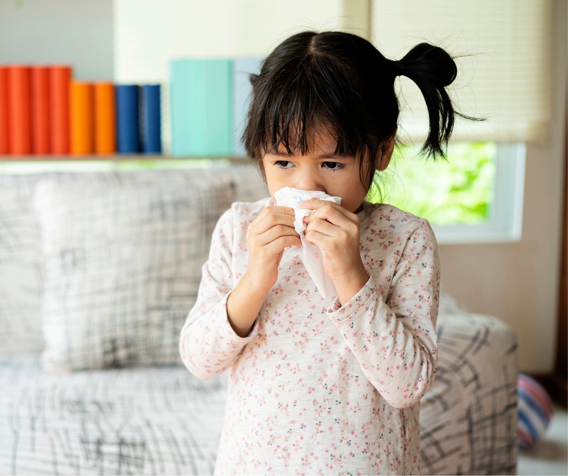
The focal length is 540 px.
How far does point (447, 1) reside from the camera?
2172 mm

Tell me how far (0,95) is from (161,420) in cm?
128

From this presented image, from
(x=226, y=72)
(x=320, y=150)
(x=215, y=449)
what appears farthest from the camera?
(x=226, y=72)

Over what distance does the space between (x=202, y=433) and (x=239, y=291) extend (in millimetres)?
542

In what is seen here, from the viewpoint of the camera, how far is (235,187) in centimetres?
159

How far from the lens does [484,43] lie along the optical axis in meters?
2.19

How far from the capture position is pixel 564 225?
2.37 metres

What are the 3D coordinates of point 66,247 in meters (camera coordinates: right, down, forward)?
(-0.58, 0.03, 1.45)

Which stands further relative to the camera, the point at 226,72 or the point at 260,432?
the point at 226,72

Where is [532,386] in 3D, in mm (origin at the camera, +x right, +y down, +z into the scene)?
(924, 551, 2021)

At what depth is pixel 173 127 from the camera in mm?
1970

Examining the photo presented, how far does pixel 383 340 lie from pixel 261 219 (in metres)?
0.24

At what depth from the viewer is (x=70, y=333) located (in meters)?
1.41

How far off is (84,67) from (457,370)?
5.78ft

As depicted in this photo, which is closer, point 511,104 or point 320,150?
point 320,150

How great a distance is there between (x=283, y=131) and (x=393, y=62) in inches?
9.0

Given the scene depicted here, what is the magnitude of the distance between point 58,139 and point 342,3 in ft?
3.98

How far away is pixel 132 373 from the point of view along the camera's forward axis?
1462mm

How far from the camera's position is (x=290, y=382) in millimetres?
816

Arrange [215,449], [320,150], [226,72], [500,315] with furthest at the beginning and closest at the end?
[500,315]
[226,72]
[215,449]
[320,150]

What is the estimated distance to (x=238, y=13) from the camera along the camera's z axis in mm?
2148

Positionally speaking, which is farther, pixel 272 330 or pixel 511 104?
pixel 511 104

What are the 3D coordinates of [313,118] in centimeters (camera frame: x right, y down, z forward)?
(4, -16, 74)
